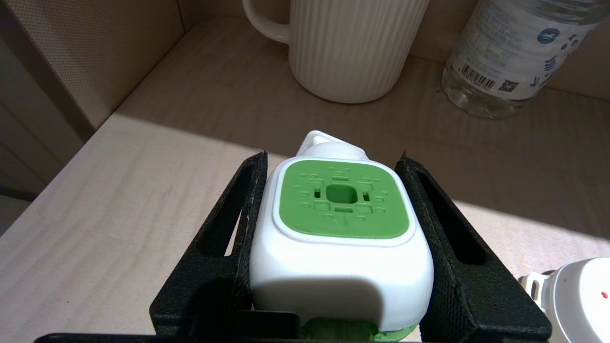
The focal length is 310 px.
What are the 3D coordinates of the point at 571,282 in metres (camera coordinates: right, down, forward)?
(0.124, 0.050, 0.146)

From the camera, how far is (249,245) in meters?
0.075

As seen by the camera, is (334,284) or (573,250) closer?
(334,284)

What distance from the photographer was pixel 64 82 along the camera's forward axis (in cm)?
17.6

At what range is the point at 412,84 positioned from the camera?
25.4 cm

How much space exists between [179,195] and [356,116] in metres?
0.132

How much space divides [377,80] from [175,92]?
146mm

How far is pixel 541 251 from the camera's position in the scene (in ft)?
0.593

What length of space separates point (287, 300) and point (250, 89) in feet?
0.643

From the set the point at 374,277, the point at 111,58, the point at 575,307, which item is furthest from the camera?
the point at 111,58

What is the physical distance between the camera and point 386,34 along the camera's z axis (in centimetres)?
19.0

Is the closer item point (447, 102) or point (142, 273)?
point (142, 273)

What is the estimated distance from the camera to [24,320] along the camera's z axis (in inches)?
5.47

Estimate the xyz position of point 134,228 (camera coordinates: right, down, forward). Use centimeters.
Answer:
(-9.2, 2.9, 16.7)

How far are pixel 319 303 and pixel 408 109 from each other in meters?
0.203

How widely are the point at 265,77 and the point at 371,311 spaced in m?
0.211

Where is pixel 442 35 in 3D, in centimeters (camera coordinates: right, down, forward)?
(11.2, -11.5, 25.4)

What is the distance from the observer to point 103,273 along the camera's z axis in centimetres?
15.3

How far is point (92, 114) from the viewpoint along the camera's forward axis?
0.200m

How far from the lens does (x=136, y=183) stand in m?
0.181

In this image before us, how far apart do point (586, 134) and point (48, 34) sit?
36.2cm

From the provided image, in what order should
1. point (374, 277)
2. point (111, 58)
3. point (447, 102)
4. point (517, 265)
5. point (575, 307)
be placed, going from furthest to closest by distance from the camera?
point (447, 102) > point (111, 58) > point (517, 265) > point (575, 307) > point (374, 277)
